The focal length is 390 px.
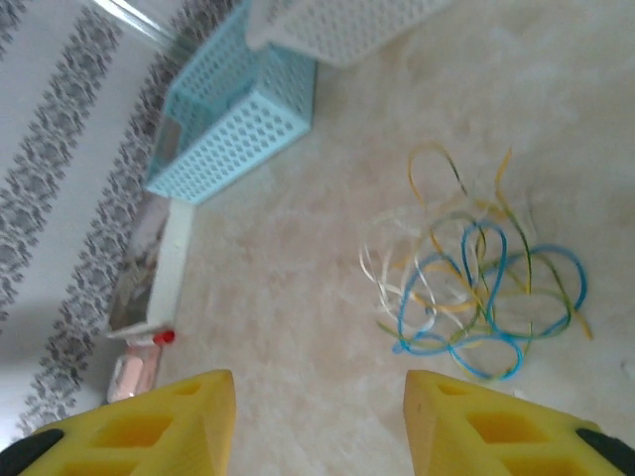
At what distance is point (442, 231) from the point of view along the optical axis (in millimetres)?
271

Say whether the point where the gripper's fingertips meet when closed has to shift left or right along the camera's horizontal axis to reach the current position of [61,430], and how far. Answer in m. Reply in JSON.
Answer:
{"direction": "left", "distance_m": 0.043}

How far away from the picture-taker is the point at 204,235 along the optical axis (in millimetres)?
559

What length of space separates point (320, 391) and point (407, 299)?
102 millimetres

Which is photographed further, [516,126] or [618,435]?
[516,126]

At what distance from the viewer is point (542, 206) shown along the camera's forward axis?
8.89 inches

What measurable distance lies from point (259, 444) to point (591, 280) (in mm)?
283

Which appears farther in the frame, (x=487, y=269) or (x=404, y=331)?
(x=404, y=331)

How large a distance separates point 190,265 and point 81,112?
14.46 inches

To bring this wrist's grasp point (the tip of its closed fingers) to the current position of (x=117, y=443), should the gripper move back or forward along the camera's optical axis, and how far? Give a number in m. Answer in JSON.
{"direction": "back", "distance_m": 0.025}

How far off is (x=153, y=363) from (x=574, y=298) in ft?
1.692

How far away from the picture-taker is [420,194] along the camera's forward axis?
0.970 ft

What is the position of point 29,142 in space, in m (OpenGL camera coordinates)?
(-0.467, 0.162, -0.625)

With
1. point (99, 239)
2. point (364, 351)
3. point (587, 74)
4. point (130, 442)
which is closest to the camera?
point (130, 442)

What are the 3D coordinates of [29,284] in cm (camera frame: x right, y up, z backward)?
(-45.8, -6.7, -61.3)

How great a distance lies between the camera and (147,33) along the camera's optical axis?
74.6cm

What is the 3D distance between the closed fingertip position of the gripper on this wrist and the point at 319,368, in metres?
0.230

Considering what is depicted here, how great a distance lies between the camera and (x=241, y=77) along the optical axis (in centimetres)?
61.9

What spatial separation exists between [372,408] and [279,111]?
0.299 m

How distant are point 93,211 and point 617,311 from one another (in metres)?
0.738

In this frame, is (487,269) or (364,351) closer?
(487,269)

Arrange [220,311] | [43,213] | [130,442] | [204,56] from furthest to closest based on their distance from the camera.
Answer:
[43,213] → [204,56] → [220,311] → [130,442]

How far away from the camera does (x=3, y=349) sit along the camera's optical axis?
0.586 m

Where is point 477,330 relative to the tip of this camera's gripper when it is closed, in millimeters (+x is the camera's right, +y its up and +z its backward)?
(94, -17, -137)

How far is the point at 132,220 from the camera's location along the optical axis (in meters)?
0.723

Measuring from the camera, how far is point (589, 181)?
8.31 inches

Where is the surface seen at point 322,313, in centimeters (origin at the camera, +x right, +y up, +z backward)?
(0.4, -6.1, -33.1)
